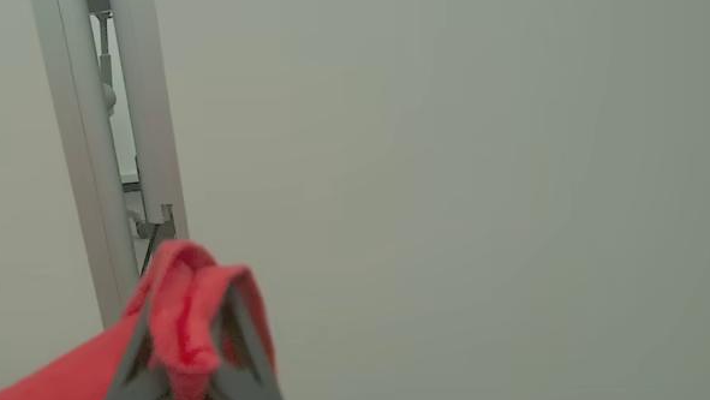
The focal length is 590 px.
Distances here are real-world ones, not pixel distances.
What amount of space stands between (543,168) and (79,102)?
333 mm

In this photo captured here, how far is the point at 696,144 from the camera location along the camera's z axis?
469 mm

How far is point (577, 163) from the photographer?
463mm

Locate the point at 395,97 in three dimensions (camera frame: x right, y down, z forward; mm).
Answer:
(25, -68, 440)

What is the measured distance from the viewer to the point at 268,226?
0.448 meters

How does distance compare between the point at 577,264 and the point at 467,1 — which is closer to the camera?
the point at 467,1

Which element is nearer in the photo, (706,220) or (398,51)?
(398,51)

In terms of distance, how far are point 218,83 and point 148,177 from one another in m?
0.086

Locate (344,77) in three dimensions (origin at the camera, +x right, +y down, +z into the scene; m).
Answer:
(-0.009, -0.082, 0.433)

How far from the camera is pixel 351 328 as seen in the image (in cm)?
47.1

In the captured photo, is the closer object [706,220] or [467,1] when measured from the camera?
[467,1]

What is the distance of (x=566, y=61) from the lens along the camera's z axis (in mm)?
448

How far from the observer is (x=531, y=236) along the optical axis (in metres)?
0.470

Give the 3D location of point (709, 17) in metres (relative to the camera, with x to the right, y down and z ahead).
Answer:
(0.217, -0.110, 0.453)

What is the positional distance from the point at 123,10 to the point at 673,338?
1.552 ft

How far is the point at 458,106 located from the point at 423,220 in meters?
0.080

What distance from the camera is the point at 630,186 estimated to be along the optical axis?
1.542ft

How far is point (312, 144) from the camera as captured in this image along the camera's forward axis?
440mm

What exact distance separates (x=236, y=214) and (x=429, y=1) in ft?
0.619

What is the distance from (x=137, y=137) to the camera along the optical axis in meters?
0.428

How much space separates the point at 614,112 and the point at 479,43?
0.337 ft
